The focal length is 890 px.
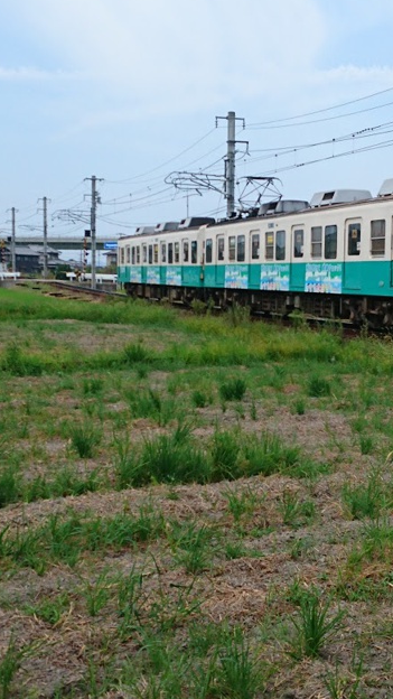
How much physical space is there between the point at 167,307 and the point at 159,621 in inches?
1063

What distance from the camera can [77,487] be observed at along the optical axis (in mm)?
6166

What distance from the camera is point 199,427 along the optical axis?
28.7 ft

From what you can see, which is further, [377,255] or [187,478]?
[377,255]

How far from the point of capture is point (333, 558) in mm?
4780

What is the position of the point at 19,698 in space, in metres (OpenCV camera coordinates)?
(-0.66, 1.30, 3.33)

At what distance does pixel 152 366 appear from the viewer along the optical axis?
14092mm

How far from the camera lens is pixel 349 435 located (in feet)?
27.3

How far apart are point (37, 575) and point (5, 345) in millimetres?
13586

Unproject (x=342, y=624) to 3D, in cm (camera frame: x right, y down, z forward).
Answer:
(65, 124, 397)

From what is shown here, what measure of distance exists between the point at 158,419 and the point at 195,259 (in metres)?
26.9

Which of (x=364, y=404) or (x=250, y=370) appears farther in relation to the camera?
(x=250, y=370)

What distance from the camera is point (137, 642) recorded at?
3794 mm

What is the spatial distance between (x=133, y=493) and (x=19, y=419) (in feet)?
10.6

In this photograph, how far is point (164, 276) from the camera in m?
40.2

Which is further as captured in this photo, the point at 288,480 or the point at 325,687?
the point at 288,480

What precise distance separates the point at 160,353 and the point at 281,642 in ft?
38.8

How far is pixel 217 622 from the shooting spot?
393 centimetres

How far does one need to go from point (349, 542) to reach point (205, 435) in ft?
10.7

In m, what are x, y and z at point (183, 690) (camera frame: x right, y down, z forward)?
(-0.05, 1.27, 3.31)

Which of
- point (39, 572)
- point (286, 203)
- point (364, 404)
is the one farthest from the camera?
point (286, 203)

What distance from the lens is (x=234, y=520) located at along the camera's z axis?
5.43 metres

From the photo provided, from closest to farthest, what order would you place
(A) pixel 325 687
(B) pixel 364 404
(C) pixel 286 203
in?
(A) pixel 325 687
(B) pixel 364 404
(C) pixel 286 203
